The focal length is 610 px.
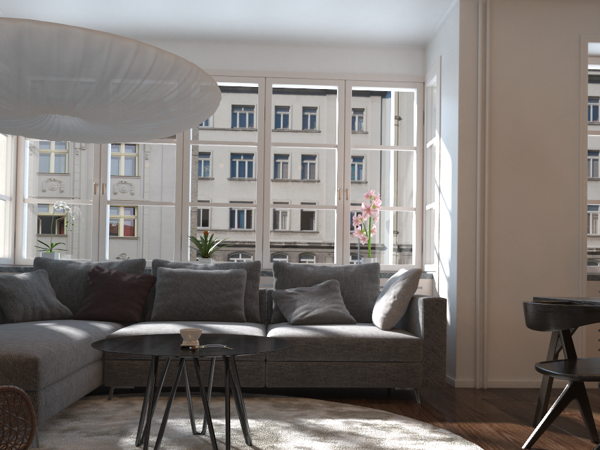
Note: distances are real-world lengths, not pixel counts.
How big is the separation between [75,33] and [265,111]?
3.13 m

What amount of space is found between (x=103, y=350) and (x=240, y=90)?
6096 cm

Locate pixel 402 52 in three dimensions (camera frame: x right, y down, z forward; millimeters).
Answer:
(893, -1499, 5380)

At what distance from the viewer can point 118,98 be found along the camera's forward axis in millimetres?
2506

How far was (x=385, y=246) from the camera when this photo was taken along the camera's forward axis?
57.3 metres

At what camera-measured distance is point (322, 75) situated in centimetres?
532

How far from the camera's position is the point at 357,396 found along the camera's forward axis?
3.84 m

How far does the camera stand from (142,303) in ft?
14.0

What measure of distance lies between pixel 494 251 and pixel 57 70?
10.3 ft

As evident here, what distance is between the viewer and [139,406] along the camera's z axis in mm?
3387

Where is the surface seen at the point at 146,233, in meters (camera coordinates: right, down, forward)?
(-15.35, 0.91, 60.61)

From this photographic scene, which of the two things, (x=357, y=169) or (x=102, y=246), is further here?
(x=357, y=169)

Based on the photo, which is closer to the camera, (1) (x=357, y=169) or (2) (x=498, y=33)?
(2) (x=498, y=33)

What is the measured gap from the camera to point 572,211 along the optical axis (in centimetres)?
436

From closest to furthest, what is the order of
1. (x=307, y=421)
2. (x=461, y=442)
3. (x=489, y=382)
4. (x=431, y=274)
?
(x=461, y=442), (x=307, y=421), (x=489, y=382), (x=431, y=274)

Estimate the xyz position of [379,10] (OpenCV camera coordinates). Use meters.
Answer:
(0.60, -1.62, 4.70)

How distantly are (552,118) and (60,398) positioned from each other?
12.2 feet

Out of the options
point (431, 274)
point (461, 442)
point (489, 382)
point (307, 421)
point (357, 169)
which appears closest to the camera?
point (461, 442)

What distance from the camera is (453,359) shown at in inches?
169

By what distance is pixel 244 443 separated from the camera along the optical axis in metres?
2.67

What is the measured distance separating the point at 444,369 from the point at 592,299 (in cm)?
111

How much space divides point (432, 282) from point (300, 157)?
55604 millimetres

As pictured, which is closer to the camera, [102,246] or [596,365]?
[596,365]
